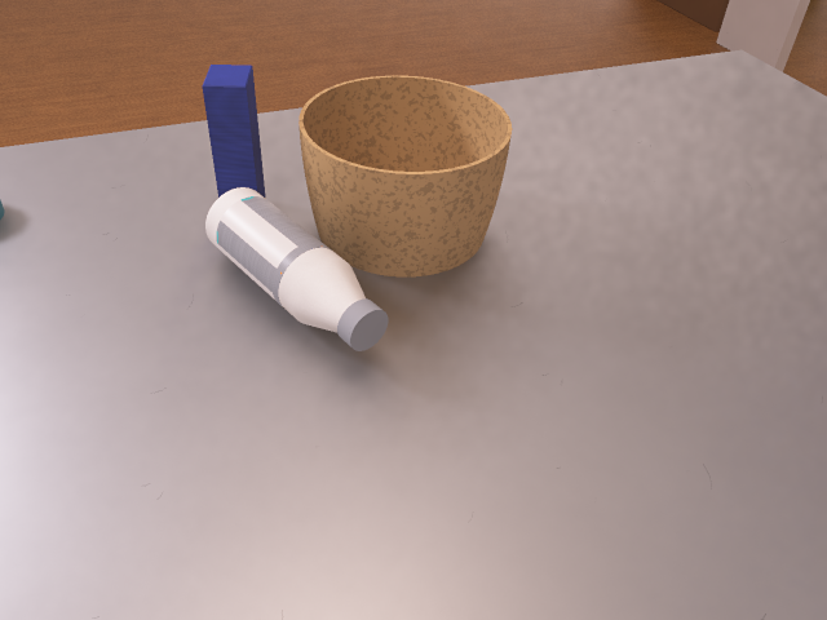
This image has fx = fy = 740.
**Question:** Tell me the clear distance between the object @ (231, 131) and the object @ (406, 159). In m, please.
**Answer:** 0.034 meters

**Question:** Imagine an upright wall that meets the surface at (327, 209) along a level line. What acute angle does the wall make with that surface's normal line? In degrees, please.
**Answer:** 83 degrees

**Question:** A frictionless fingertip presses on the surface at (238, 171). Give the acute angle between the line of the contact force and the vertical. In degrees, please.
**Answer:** 90 degrees

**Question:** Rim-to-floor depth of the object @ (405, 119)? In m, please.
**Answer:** 0.088 meters

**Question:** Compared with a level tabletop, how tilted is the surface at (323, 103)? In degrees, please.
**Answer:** 88 degrees

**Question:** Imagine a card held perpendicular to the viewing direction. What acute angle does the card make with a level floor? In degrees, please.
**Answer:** 49 degrees

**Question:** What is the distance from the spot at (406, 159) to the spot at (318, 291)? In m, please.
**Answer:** 0.209 meters

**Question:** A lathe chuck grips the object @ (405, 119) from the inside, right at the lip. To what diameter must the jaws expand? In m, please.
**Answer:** 0.145 meters

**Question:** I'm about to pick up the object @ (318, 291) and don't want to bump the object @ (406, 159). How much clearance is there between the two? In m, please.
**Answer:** 0.019 meters

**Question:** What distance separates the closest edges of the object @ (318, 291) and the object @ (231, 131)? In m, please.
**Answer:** 0.015 meters

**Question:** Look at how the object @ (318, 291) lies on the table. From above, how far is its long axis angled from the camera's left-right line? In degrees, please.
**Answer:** 49 degrees

